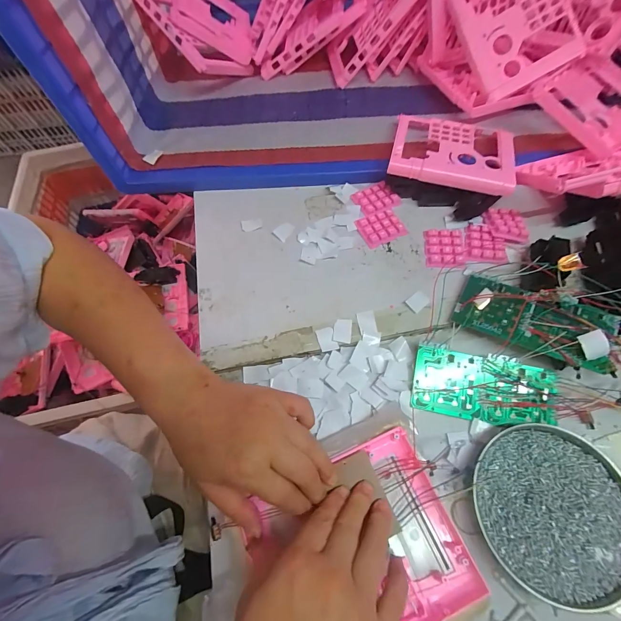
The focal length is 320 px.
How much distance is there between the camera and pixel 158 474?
0.371m

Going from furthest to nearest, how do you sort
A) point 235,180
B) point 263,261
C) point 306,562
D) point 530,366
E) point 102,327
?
point 235,180 → point 263,261 → point 530,366 → point 102,327 → point 306,562

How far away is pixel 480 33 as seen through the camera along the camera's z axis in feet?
1.486

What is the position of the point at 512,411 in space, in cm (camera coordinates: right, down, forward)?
(20.9, 10.4, 33.4)

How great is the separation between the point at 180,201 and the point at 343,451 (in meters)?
0.913

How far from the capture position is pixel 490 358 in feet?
1.141

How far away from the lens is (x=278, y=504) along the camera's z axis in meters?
0.243

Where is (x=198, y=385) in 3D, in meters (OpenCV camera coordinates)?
(-0.092, 0.061, 0.266)

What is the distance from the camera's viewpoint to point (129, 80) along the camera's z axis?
48.7 cm

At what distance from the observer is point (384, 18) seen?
490 millimetres

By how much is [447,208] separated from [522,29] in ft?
0.861

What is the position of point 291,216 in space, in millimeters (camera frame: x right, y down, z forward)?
(-28, -136, 467)

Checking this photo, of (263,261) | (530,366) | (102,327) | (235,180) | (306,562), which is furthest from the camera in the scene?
(235,180)

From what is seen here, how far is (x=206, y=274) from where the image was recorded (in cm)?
42.2

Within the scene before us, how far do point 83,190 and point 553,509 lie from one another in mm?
1383

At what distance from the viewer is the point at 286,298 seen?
40.3 cm

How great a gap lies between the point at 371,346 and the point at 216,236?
266 millimetres

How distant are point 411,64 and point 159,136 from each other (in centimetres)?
45.4

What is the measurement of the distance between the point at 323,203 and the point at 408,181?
12.3 cm

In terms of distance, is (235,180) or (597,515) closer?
(597,515)

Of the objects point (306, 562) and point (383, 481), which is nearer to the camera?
point (306, 562)

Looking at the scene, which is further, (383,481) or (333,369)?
(333,369)

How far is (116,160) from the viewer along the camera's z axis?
0.464m
